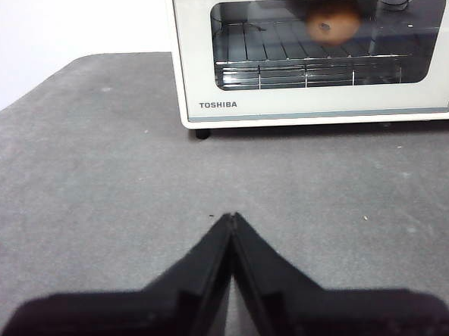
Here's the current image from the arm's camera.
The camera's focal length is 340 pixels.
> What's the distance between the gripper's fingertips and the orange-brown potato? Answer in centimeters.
28.4 cm
